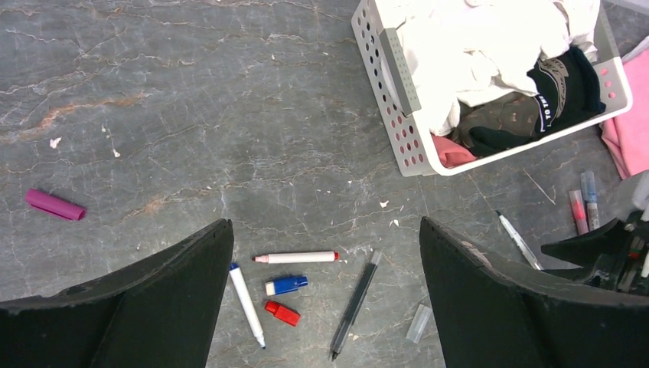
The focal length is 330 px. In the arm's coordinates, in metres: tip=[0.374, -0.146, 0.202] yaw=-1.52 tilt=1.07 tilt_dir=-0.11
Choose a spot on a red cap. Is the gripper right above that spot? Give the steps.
Red cap: at (282, 313)
Spot straight below the gripper: (271, 233)
Gap right in the image ≈ 0.010 m
Gap up in the image ≈ -0.075 m
Image right, in the arm's axes = (cos(yaw), sin(yaw)) = (cos(-1.52), sin(-1.52)) = (0.051, -0.999)
Image up, in the arm's axes = (-sin(yaw), cos(yaw)) = (0.999, 0.051)
Move = gap right × image right + gap up × image up = 0.010 × (0.051, -0.999) + (-0.075) × (0.999, 0.051) = (-0.074, -0.014) m
Goal = tip + move = (0.374, -0.146) + (-0.074, -0.014) = (0.300, -0.160) m
Distance to move = √((-0.074)² + (-0.014)²) = 0.075 m
Lined up (within 0.02 m)? 0.075 ≥ 0.02, so no
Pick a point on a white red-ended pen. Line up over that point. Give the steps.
White red-ended pen: at (297, 258)
Spot straight below the gripper: (271, 233)
Gap right in the image ≈ 0.025 m
Gap up in the image ≈ -0.024 m
Image right, in the arm's axes = (cos(yaw), sin(yaw)) = (cos(-1.52), sin(-1.52)) = (0.051, -0.999)
Image up, in the arm's axes = (-sin(yaw), cos(yaw)) = (0.999, 0.051)
Move = gap right × image right + gap up × image up = 0.025 × (0.051, -0.999) + (-0.024) × (0.999, 0.051) = (-0.023, -0.026) m
Goal = tip + move = (0.374, -0.146) + (-0.023, -0.026) = (0.351, -0.172) m
Distance to move = √((-0.023)² + (-0.026)²) = 0.035 m
Lined up already (within 0.02 m)? 0.035 ≥ 0.02, so no
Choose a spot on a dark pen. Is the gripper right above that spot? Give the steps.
Dark pen: at (354, 301)
Spot straight below the gripper: (271, 233)
Gap right in the image ≈ 0.087 m
Gap up in the image ≈ -0.069 m
Image right, in the arm's axes = (cos(yaw), sin(yaw)) = (cos(-1.52), sin(-1.52)) = (0.051, -0.999)
Image up, in the arm's axes = (-sin(yaw), cos(yaw)) = (0.999, 0.051)
Move = gap right × image right + gap up × image up = 0.087 × (0.051, -0.999) + (-0.069) × (0.999, 0.051) = (-0.064, -0.090) m
Goal = tip + move = (0.374, -0.146) + (-0.064, -0.090) = (0.310, -0.236) m
Distance to move = √((-0.064)² + (-0.090)²) = 0.110 m
Lined up (within 0.02 m)? 0.110 ≥ 0.02, so no
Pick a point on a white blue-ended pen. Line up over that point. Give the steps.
White blue-ended pen: at (247, 304)
Spot straight below the gripper: (271, 233)
Gap right in the image ≈ -0.022 m
Gap up in the image ≈ -0.066 m
Image right, in the arm's axes = (cos(yaw), sin(yaw)) = (cos(-1.52), sin(-1.52)) = (0.051, -0.999)
Image up, in the arm's axes = (-sin(yaw), cos(yaw)) = (0.999, 0.051)
Move = gap right × image right + gap up × image up = -0.022 × (0.051, -0.999) + (-0.066) × (0.999, 0.051) = (-0.067, 0.019) m
Goal = tip + move = (0.374, -0.146) + (-0.067, 0.019) = (0.307, -0.127) m
Distance to move = √((-0.067)² + 0.019²) = 0.070 m
Lined up already (within 0.02 m)? 0.070 ≥ 0.02, so no
